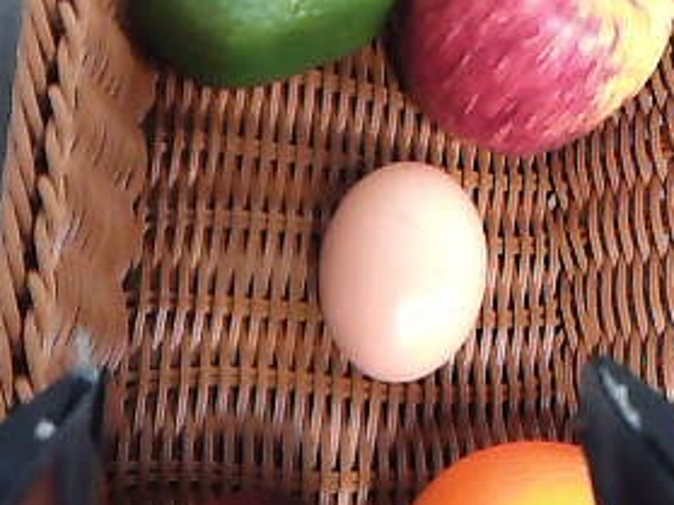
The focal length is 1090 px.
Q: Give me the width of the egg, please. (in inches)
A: 1.7
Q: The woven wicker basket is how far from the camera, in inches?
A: 11.8
